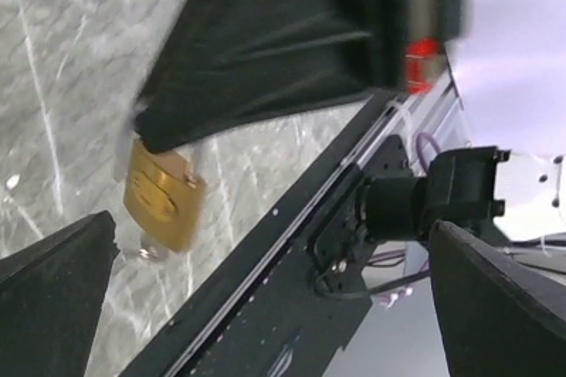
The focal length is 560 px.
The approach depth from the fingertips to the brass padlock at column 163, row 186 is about 0.03 m.
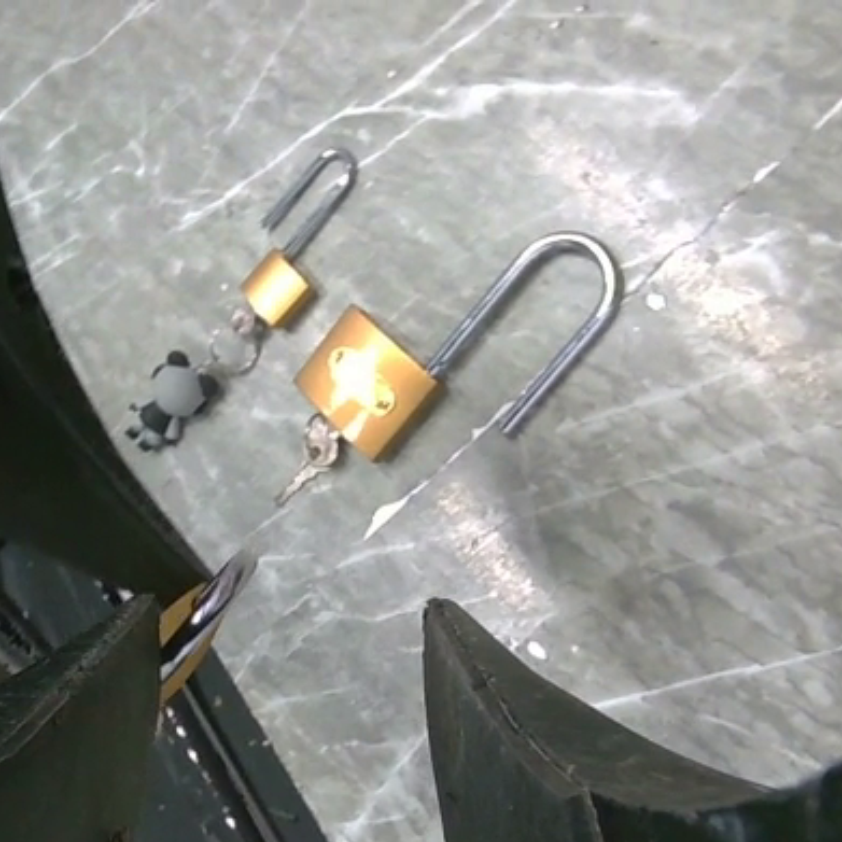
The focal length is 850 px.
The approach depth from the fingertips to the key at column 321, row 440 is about 0.19 m.
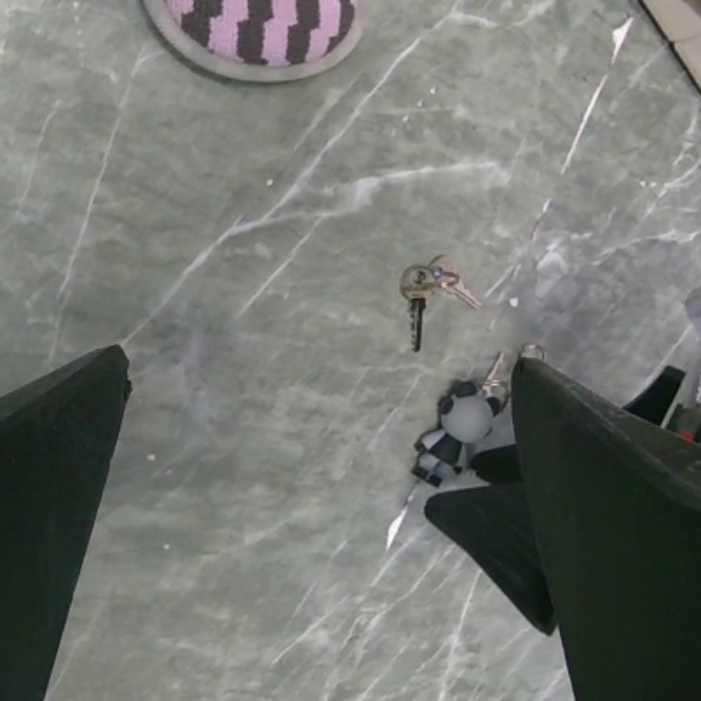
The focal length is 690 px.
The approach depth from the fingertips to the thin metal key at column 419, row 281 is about 0.14 m.
